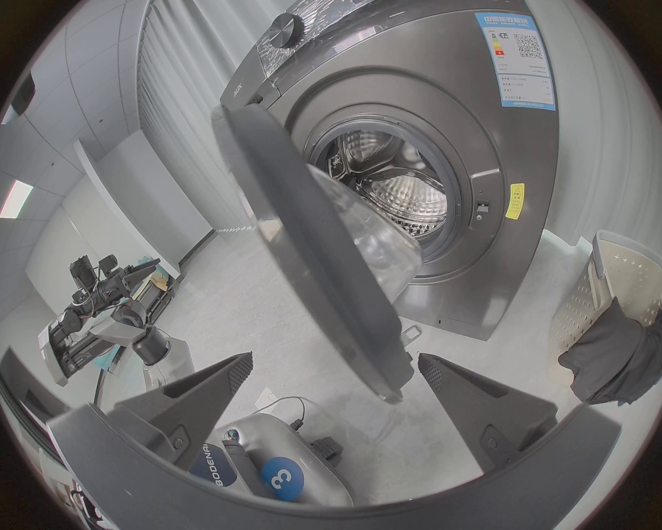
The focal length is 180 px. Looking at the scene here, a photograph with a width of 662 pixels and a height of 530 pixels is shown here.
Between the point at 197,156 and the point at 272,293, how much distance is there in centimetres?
184.5

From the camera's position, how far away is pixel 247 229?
2.252m

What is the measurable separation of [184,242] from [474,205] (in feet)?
12.496

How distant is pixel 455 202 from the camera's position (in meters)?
0.231

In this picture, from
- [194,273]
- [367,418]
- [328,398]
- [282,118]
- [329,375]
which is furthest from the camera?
[194,273]

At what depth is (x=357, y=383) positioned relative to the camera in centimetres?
53.2

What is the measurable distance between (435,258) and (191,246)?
3.745 metres

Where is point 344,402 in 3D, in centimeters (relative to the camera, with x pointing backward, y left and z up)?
(-49.9, -4.4, -44.8)

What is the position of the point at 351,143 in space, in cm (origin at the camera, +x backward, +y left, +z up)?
(-54.0, -6.7, 41.3)

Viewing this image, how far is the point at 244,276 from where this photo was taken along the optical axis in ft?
4.509

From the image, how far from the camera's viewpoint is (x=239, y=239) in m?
2.135

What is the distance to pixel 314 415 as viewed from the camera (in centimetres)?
49.8

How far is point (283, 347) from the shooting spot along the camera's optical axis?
755 mm

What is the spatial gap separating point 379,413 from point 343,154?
869 mm

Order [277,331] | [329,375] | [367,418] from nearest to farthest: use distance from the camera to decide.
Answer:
[367,418] → [329,375] → [277,331]

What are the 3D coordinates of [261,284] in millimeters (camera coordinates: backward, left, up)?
(-1193, 480, -133)

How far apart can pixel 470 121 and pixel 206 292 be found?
197.8 cm

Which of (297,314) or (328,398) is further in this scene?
(297,314)

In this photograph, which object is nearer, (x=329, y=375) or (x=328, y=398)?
(x=328, y=398)

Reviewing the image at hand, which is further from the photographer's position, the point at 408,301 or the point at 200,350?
the point at 200,350

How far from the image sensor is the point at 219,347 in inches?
36.30

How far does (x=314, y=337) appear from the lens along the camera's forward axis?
73.2cm

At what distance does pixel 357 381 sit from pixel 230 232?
9.413ft
